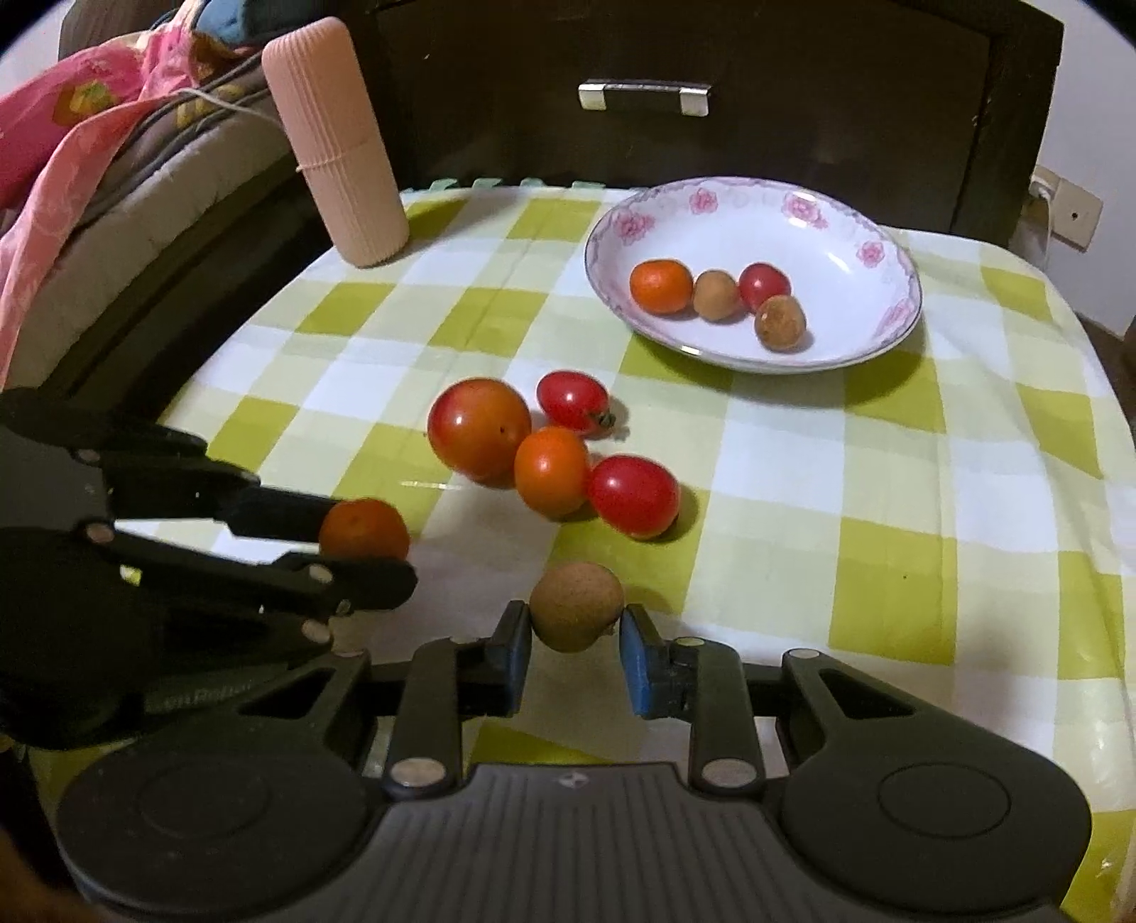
the red cherry tomato near [632, 491] breadth - 4 centimetres
depth of the red cherry tomato near [632, 491] - 19 centimetres
farther from lens, the cloth near [924, 514] or the ribbed pink cylinder near [353, 145] - the ribbed pink cylinder
Distance (the red cherry tomato near [632, 491], the ribbed pink cylinder near [353, 145]) - 28 centimetres
